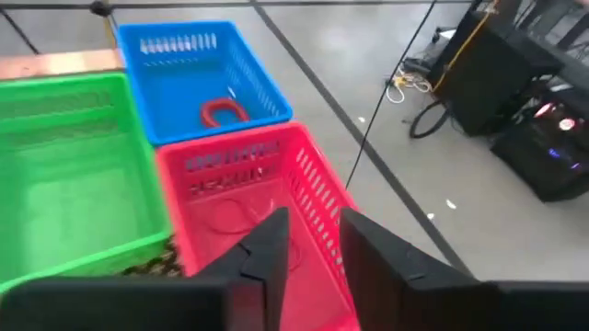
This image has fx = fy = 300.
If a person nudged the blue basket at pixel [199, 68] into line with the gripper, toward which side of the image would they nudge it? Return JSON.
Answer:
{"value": "right"}
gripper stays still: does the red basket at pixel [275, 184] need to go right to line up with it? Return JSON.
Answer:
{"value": true}
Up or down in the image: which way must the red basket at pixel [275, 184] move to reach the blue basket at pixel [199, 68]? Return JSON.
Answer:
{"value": "up"}
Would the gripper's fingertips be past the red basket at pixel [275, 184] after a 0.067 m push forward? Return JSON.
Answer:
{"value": false}
